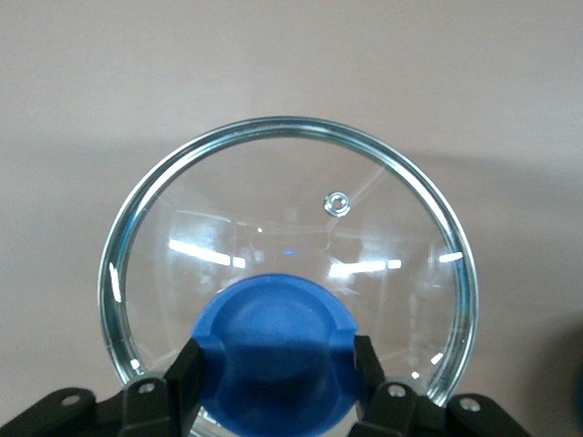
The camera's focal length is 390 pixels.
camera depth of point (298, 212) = 0.33 m.
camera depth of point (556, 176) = 0.32 m.
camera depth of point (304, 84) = 0.34 m.
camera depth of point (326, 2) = 0.33 m.
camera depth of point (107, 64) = 0.37 m.
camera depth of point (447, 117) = 0.33 m.
